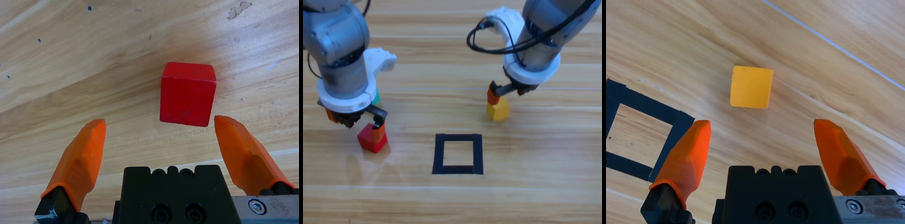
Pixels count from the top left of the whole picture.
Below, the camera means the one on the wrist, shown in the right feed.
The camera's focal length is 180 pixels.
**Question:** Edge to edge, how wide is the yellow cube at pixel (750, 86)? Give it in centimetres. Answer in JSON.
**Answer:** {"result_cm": 3.9}

